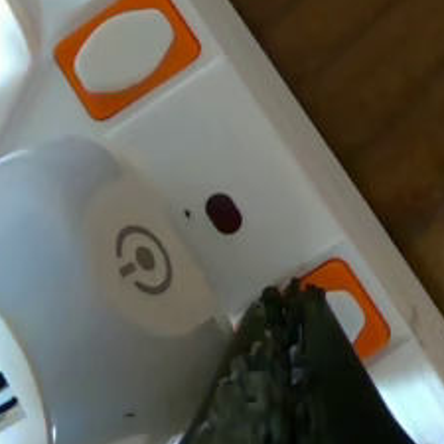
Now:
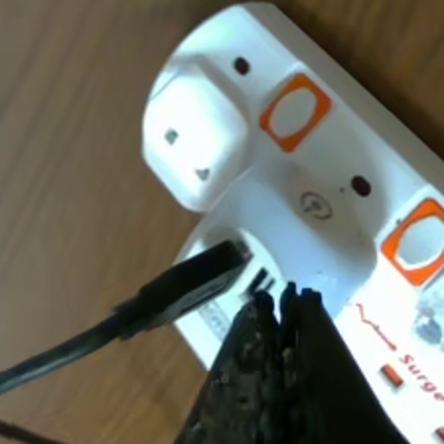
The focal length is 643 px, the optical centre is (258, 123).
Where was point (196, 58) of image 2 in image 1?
out of view
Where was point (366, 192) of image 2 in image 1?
[231, 227]
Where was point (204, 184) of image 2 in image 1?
out of view
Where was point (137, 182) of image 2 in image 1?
out of view
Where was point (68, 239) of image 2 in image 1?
out of view
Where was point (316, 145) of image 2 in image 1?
[157, 120]
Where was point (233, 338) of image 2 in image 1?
on the gripper
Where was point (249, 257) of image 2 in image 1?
out of view
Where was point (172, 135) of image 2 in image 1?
out of view
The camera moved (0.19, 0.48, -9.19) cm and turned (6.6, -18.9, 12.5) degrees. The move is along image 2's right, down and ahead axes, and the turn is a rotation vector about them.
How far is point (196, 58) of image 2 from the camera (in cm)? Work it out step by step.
Same point in image 1: out of view, so can't triangulate
Depth ≈ 21.7 cm
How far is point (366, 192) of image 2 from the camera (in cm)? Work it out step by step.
Same point in image 1: (231, 227)
Lens distortion: small
With the camera's turn undone = (231, 227) rotated by (-6.6, 18.9, -12.5) degrees = (483, 291)
Shift in x = 483 − 366 = 117 px
Pixels from centre = 483 − 258 = 225 px
Depth = (focal length × move right − pixels from centre × move ahead) / shift = (643 × 0.19 − 225 × (-9.19)) / 117 = (122.17 − (-2067.75)) / 117 = 2189.92 / 117 = 18.7 cm
